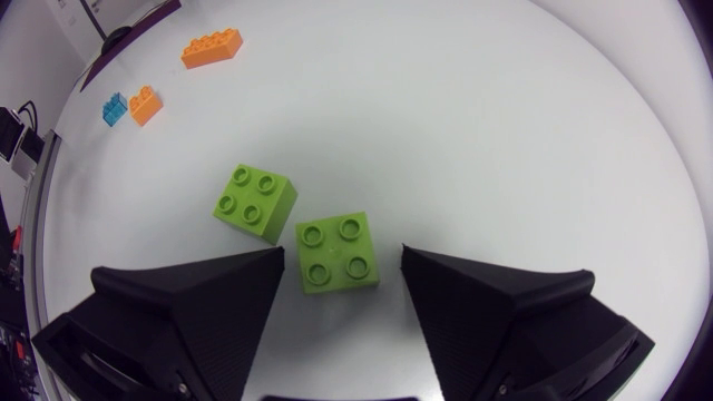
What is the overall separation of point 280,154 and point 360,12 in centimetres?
19.4

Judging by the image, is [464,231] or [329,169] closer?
[464,231]

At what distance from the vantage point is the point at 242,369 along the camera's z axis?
7.0 centimetres

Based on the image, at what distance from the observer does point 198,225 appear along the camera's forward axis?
0.135 metres

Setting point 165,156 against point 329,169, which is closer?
point 329,169

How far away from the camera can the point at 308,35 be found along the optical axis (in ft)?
0.700

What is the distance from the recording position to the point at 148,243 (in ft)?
0.432

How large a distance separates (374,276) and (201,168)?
13.4 cm

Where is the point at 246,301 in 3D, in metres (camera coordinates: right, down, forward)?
(-0.036, 0.041, 0.080)

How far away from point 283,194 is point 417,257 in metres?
0.069

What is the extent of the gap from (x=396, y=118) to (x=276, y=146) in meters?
0.077

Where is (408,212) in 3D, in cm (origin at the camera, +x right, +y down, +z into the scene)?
(3.1, 1.3, 12.7)

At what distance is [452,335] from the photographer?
0.069m

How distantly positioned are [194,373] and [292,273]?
76 mm

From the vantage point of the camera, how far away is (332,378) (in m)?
0.094

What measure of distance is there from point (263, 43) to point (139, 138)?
0.508 feet

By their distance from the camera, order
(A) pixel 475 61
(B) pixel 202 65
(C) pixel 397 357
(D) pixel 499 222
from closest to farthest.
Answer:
(C) pixel 397 357 → (D) pixel 499 222 → (A) pixel 475 61 → (B) pixel 202 65

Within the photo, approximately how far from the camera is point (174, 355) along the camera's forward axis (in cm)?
4.0

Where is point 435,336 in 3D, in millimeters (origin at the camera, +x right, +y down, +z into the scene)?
(34, 58, 83)

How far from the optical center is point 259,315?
91 millimetres

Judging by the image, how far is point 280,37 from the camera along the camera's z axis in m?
0.218

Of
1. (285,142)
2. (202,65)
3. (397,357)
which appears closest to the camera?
(397,357)
